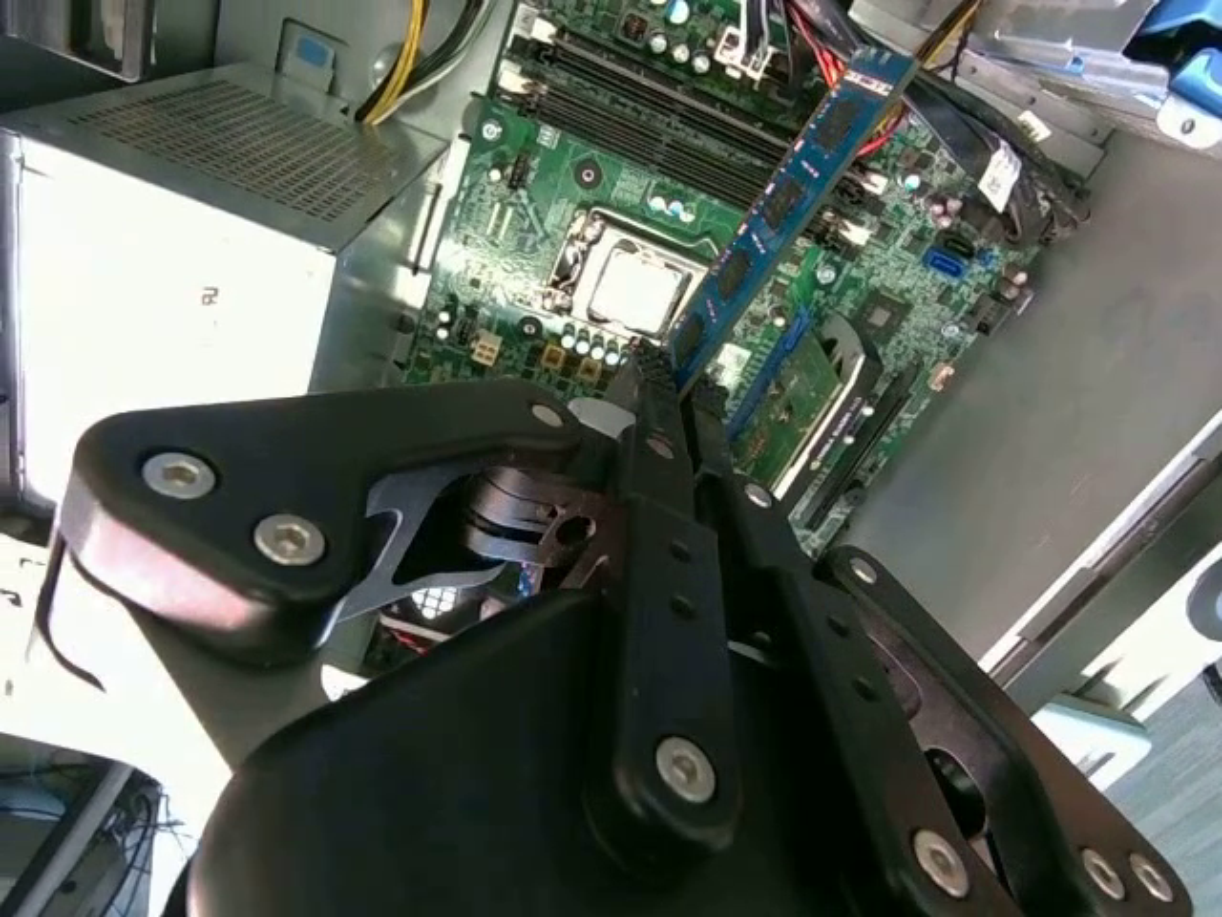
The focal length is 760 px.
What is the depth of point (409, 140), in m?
0.303
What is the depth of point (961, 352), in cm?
35.3
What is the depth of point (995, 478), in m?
0.315
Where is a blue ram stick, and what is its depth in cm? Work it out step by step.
Pixel: (875, 77)
Opposite edges: (676, 371), (892, 54)
Size in the image = √((892 − 676)² + (371 − 54)²) = 384 px
Actual size ≈ 7.4 cm
Distance from the camera = focal length × actual size ÷ size in the image = 760 × 7.4 ÷ 384 = 14.6 cm
